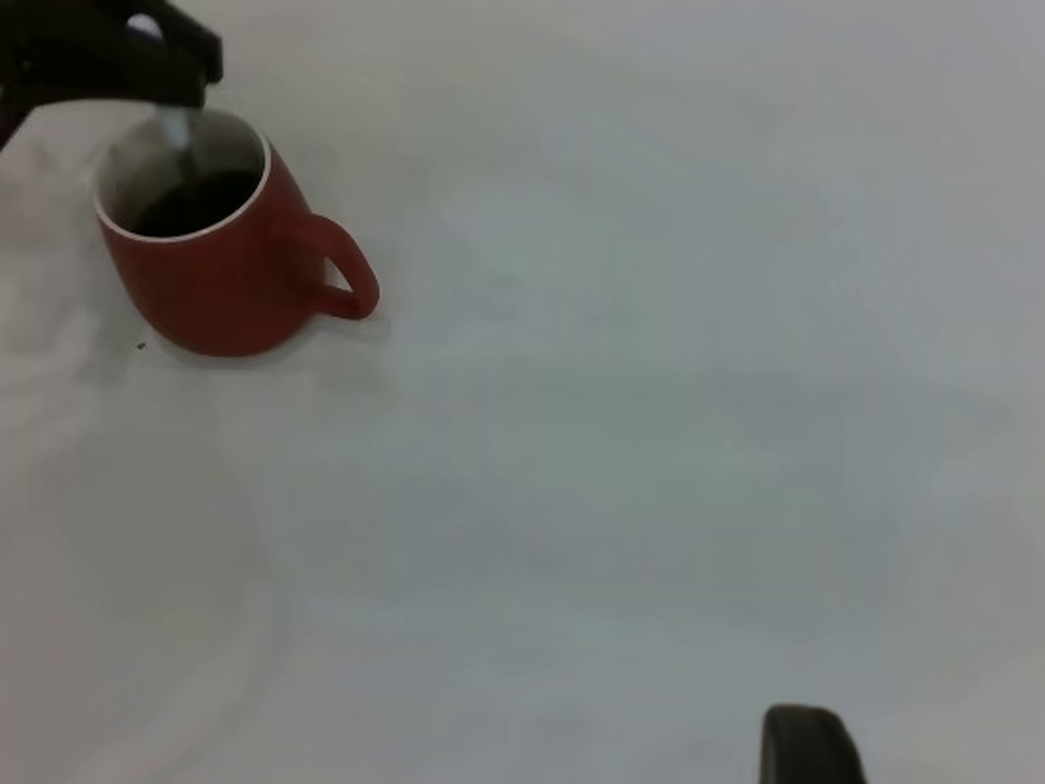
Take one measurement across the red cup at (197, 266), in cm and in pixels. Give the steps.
Actual span ≈ 10.0 cm
Endpoints: (143, 314), (294, 182)
Span in pixels = √((294 - 143)² + (314 - 182)²) = 201 px
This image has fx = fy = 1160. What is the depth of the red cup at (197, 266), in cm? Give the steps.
Depth = focal length · actual span / span in pixels = 1160 · 10.0 / 201 = 57.7 cm
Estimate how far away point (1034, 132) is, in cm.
62.6
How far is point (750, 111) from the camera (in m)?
0.65
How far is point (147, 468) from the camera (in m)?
0.55
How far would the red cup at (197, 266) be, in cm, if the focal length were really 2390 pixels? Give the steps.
Depth = focal length · actual span / span in pixels = 2390 · 10.0 / 201 = 118.9 cm
